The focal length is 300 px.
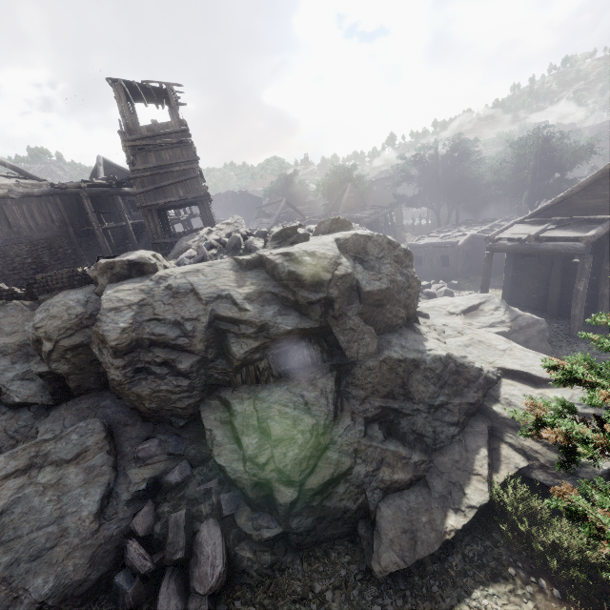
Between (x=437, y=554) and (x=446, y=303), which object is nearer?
(x=437, y=554)

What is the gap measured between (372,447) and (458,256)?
68.1 ft

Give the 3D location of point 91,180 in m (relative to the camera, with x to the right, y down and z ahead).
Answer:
(-13.99, -8.13, 19.94)

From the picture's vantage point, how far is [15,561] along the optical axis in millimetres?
6492

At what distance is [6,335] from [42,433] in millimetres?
4926

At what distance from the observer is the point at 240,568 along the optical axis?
6875mm

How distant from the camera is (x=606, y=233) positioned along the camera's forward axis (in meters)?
14.1

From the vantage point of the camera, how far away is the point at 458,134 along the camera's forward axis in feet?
120

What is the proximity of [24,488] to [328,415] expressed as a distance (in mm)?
7376

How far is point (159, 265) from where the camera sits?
1063 centimetres

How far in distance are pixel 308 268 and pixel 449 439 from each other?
6.20 metres

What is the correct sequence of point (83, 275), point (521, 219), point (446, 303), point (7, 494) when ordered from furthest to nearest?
point (521, 219), point (446, 303), point (83, 275), point (7, 494)

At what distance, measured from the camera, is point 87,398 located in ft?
33.0

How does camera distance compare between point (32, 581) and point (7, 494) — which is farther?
point (7, 494)

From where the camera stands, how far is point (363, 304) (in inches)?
373

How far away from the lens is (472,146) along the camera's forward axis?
3653cm

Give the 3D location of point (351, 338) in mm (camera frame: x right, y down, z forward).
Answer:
(1402, 1026, 9250)

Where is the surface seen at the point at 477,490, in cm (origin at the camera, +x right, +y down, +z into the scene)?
(406, 438, 720)

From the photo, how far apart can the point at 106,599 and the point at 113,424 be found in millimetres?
4135

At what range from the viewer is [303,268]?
8805 mm

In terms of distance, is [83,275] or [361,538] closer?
[361,538]

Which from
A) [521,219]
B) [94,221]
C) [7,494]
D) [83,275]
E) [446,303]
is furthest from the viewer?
[94,221]

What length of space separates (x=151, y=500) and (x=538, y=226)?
815 inches
